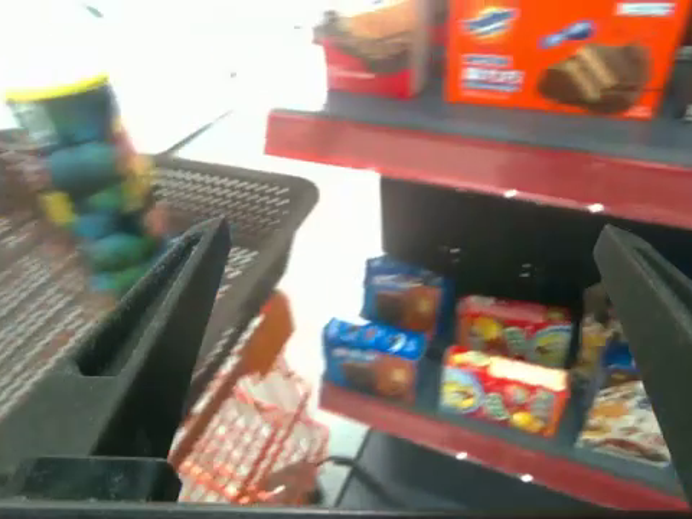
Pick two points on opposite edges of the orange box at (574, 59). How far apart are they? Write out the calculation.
True size ~ 17.9 cm
Opposite edges: (447, 59), (673, 59)
Size in pixels = 673 - 447 = 226 px
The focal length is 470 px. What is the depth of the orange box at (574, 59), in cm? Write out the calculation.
Distance from the camera = focal length * true size / size in pixels = 470 * 17.9 / 226 = 37.2 cm
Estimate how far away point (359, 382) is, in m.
0.669
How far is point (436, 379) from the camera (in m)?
0.682
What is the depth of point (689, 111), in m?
0.390
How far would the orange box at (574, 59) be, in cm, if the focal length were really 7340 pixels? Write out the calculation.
Distance from the camera = focal length * true size / size in pixels = 7340 * 17.9 / 226 = 581.4 cm
